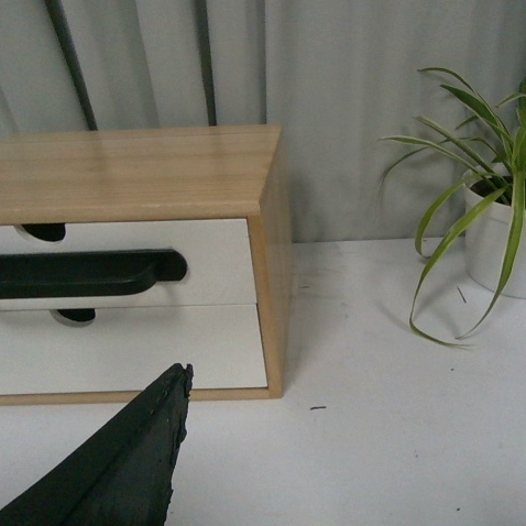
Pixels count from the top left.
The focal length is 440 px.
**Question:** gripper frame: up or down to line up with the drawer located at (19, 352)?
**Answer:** Down.

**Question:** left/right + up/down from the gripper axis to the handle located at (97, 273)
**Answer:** 0.17 meters left and 0.10 meters down.

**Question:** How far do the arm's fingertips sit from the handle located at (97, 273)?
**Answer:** Approximately 0.28 meters.

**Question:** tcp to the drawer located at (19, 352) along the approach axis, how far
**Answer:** Approximately 0.23 meters.

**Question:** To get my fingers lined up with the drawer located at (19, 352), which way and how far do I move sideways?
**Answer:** 0.28 meters left.

